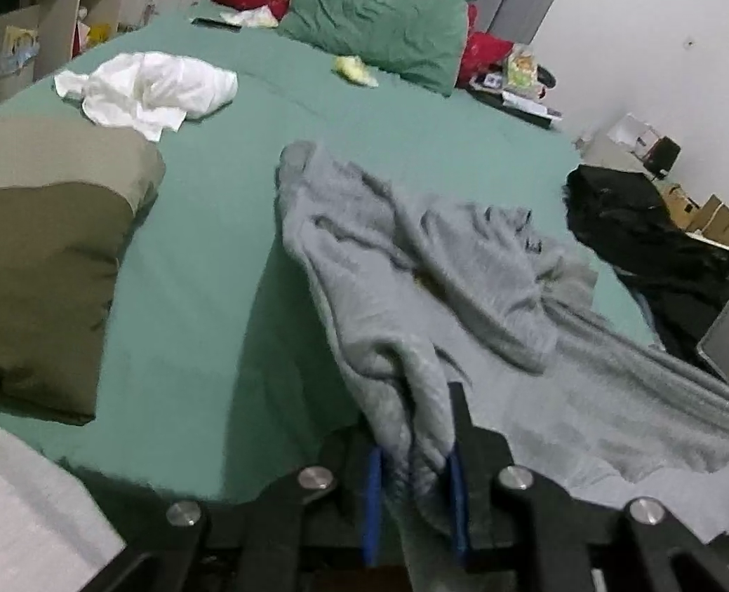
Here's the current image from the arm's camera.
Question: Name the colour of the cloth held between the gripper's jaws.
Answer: The cloth in the gripper is grey.

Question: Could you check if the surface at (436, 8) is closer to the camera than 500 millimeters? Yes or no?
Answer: no

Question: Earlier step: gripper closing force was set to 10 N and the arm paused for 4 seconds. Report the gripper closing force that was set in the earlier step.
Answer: 10 N

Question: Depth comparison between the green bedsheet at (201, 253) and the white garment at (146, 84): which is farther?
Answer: white garment

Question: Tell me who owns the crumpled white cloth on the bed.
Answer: Can't tell from the photo.

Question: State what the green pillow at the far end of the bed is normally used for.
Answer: Resting the head on.

